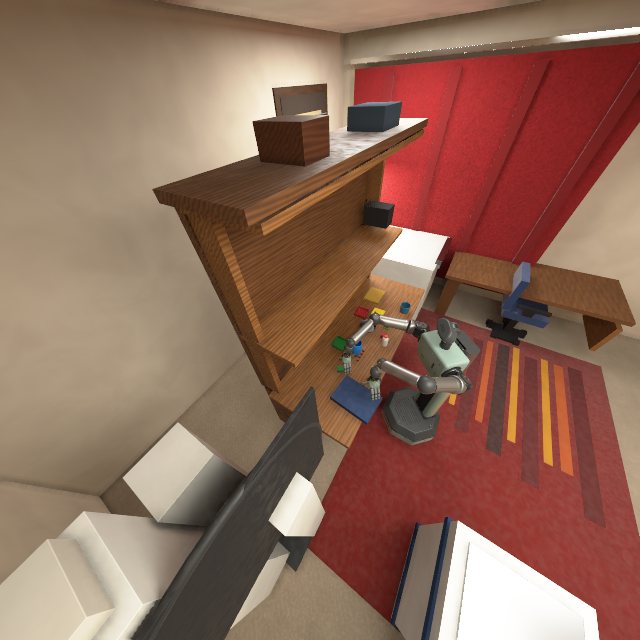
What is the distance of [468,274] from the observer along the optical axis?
2987 millimetres

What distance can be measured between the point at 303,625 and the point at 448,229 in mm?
4315

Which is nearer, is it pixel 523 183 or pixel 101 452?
pixel 101 452

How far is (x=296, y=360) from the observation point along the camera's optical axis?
1.306 metres

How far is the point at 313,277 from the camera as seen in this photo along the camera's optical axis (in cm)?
185.2

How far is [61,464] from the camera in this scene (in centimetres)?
180.0

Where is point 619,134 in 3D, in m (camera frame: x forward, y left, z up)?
(2.057, -2.713, 1.680)

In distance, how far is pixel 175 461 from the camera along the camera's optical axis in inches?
32.26

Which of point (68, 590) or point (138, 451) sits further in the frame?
point (138, 451)

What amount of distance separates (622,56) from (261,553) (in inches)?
164.40

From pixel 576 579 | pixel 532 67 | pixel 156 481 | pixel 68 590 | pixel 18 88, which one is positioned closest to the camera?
pixel 68 590

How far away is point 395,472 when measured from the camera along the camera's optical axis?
216.6 centimetres

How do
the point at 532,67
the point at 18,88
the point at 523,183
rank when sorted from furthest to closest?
the point at 523,183 → the point at 532,67 → the point at 18,88

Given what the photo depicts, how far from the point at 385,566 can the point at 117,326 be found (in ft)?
9.191

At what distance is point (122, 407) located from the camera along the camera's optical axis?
80.72 inches

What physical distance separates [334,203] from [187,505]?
2010 millimetres

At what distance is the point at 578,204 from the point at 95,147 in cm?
429.2

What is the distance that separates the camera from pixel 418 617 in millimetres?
1212

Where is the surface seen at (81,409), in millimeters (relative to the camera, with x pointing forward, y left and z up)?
(1783, 1872, -703)

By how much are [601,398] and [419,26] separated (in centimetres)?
448.5

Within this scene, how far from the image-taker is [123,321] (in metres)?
1.813

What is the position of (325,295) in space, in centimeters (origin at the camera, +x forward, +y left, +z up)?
(168.9, -4.1, 18.2)

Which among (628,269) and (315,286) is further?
(628,269)
